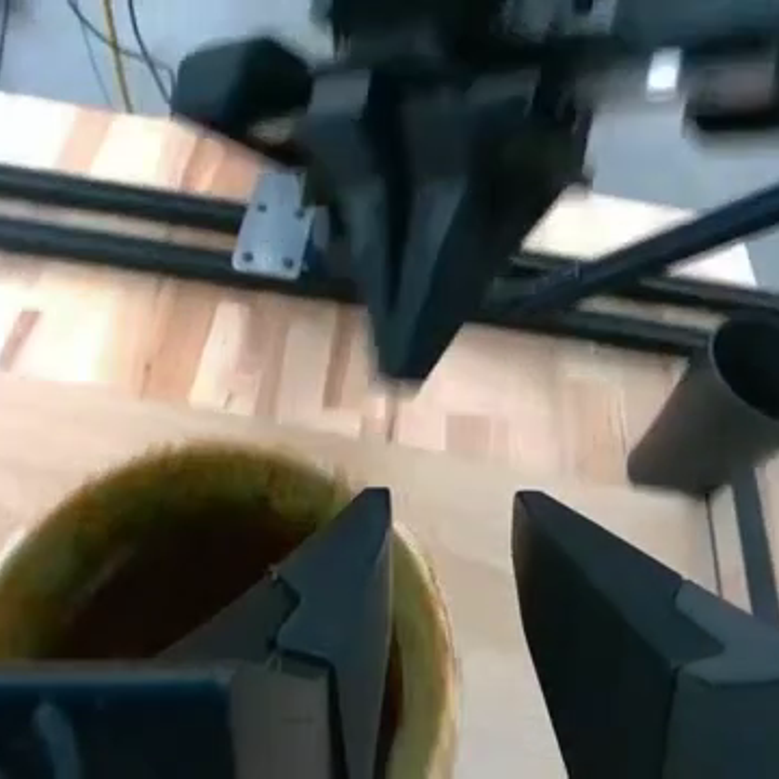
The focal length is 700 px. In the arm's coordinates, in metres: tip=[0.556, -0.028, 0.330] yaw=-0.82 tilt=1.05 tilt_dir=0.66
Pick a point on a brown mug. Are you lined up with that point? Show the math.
Brown mug: pixel (204, 509)
Where the gripper would land if it went straight down: (397, 650)
Error right in the image ~ -0.046 m
Error up in the image ~ 0.032 m
Image right, in the arm's axes = (cos(yaw), sin(yaw)) = (cos(-0.82), sin(-0.82)) = (0.682, -0.731)
Image up, in the arm's axes = (-sin(yaw), cos(yaw)) = (0.731, 0.682)
Move = error right * image right + error up * image up = -0.046 * (0.682, -0.731) + 0.032 * (0.731, 0.682) = (-0.008, 0.055) m
Goal = tip + move = (0.556, -0.028) + (-0.008, 0.055) = (0.548, 0.027) m
Length of the move = sqrt((-0.008)**2 + 0.055**2) = 0.056 m
Lined up (within 0.02 m)? 0.056 >= 0.02, so no
